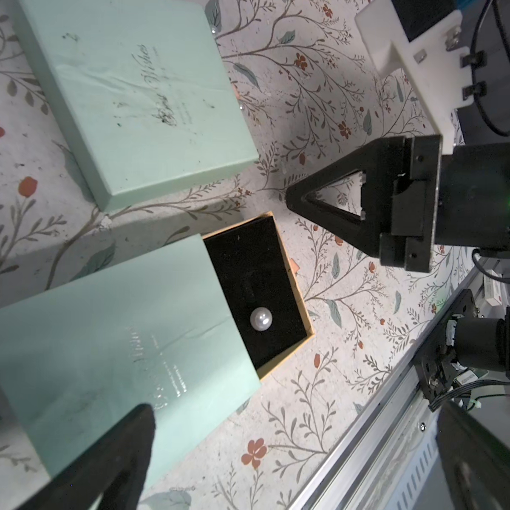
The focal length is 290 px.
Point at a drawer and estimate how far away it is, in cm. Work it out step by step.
Position in the image: (243, 256)
Edge pixels: (236, 224), (288, 356)
Size in pixels = √((288 - 236)² + (356 - 224)²) = 142 px
Actual size ≈ 8.6 cm
Distance = focal length × actual size / size in pixels = 290 × 8.6 / 142 = 17.6 cm
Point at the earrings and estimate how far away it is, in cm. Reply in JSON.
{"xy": [260, 318], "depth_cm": 17.5}
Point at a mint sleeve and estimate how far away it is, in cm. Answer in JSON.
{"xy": [98, 352], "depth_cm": 12.2}
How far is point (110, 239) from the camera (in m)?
0.160
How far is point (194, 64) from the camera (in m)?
0.166
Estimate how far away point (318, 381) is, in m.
0.245
